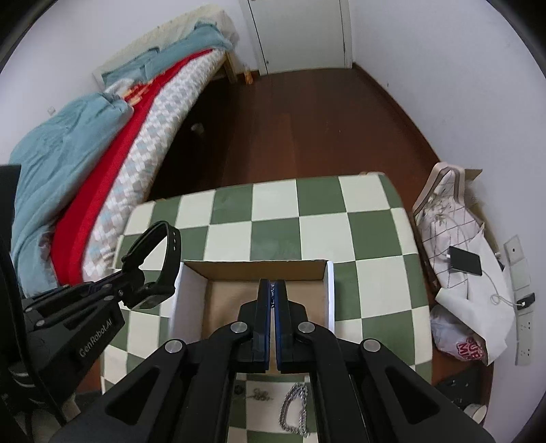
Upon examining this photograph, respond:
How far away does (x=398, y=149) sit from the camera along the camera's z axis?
0.947m

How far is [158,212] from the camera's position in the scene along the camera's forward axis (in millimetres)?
398

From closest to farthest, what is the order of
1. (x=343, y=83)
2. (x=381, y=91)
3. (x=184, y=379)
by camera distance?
(x=184, y=379) < (x=381, y=91) < (x=343, y=83)

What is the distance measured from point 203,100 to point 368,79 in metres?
1.514

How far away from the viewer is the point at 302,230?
0.318 meters

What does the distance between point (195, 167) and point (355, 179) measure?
1.029 meters

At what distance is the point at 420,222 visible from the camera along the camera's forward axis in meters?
0.563

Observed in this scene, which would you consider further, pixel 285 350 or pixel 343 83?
pixel 343 83

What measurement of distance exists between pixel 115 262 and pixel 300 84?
1.804 meters

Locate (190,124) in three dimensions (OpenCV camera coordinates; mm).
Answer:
(-638, -838, 1415)

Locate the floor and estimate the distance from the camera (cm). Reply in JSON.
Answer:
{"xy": [307, 130], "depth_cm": 111.7}

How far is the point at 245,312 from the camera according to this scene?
93mm

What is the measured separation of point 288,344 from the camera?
71 mm

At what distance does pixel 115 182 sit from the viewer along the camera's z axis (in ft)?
1.544

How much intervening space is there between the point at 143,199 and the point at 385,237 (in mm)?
605

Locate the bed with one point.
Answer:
[85,164]

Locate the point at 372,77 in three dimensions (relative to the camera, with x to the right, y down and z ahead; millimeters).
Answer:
(849, -1296, 1267)

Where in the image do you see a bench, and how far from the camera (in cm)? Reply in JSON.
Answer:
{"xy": [321, 239], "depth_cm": 30.6}

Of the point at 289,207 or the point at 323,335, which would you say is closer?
the point at 323,335

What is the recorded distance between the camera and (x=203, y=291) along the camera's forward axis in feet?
0.917
